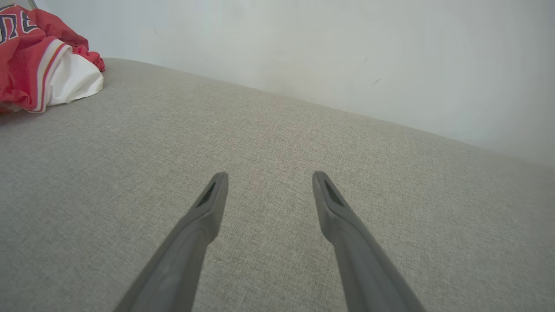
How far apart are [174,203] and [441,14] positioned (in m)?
0.439

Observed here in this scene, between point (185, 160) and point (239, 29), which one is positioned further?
point (239, 29)

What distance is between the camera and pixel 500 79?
0.323 meters

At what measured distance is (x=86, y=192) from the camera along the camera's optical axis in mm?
168

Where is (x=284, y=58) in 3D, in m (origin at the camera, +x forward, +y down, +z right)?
(0.449, -0.203, 0.017)

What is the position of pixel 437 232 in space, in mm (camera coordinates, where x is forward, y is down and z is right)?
(159, 60, 124)

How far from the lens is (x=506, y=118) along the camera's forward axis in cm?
34.9

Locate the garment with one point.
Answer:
[39,60]

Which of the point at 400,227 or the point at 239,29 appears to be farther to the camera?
the point at 239,29

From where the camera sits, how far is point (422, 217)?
0.168 metres

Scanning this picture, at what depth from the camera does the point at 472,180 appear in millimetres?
207

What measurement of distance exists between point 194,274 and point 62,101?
0.332 meters

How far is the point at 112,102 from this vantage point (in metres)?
0.270

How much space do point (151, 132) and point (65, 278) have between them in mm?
142

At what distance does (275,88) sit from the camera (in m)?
0.500

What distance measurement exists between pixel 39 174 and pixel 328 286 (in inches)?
10.05

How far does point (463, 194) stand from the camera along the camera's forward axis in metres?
0.191

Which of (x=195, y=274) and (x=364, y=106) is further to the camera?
(x=364, y=106)
